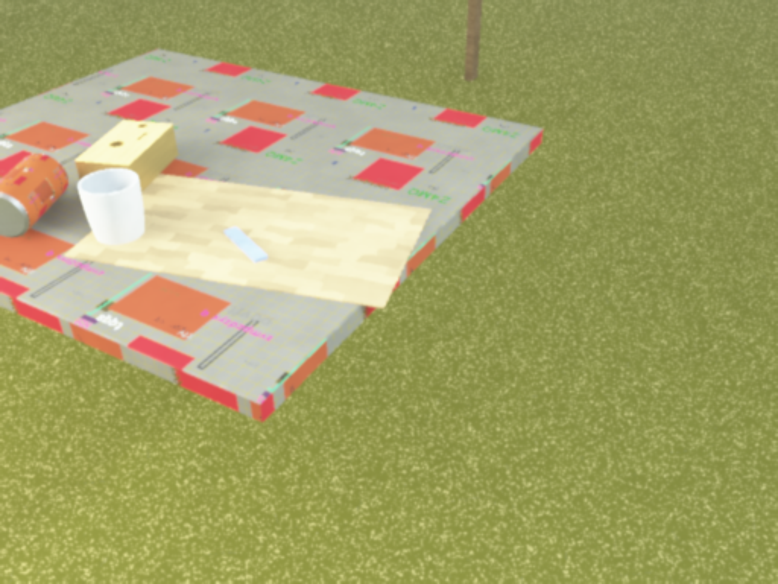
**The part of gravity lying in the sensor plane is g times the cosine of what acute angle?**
35°

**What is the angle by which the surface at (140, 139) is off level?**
1°

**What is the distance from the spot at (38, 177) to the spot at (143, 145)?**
154 millimeters

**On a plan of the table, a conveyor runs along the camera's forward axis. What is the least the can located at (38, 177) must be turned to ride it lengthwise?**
6°

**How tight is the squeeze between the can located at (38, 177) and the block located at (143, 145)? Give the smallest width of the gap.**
14 millimeters

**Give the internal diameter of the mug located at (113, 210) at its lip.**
66 millimeters

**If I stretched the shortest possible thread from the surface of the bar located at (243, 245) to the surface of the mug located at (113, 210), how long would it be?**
104 millimeters

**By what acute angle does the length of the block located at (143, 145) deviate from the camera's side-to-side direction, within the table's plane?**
79°

